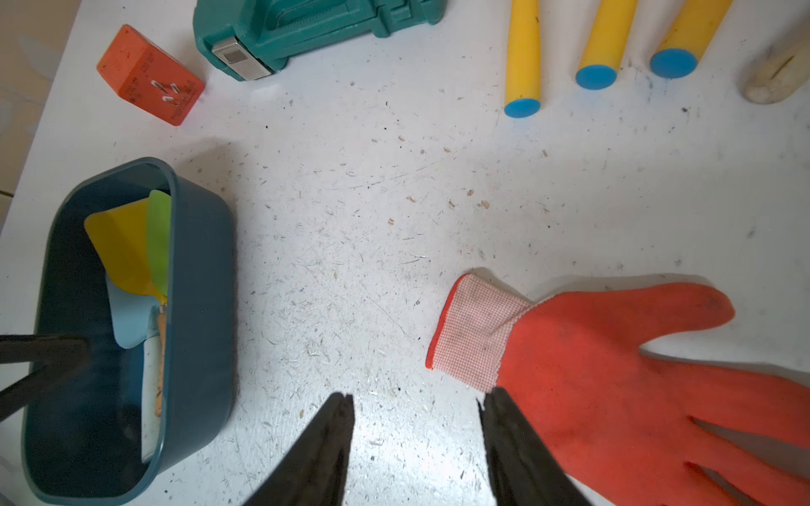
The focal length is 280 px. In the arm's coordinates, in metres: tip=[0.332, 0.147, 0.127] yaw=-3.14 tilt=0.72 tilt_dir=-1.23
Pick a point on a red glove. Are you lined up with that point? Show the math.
Red glove: pixel (611, 405)
Going straight down, the gripper lands at: (456, 359)
Gap right in the picture ≈ 0.089 m
Gap up in the picture ≈ -0.017 m
Picture right, in the arm's axes = (cos(yaw), sin(yaw)) = (cos(-3.14), sin(-3.14)) = (-1.000, -0.002)
Picture up, in the arm's axes = (-sin(yaw), cos(yaw)) = (0.002, -1.000)
Move = gap right × picture right + gap up × picture up = 0.089 × (-1.000, -0.002) + (-0.017) × (0.002, -1.000) = (-0.089, 0.017) m
New position = tip + move = (0.332, 0.147) + (-0.089, 0.017) = (0.243, 0.164) m
Length of the move = √((-0.089)² + 0.017²) = 0.091 m
Lined up (within 0.02 m)? 0.091 ≥ 0.02, so no
